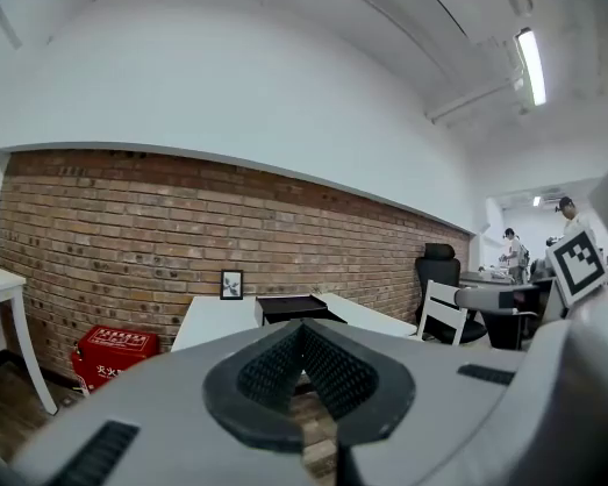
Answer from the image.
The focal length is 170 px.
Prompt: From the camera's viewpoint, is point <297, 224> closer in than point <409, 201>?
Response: yes

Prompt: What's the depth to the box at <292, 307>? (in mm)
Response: roughly 602 millimetres

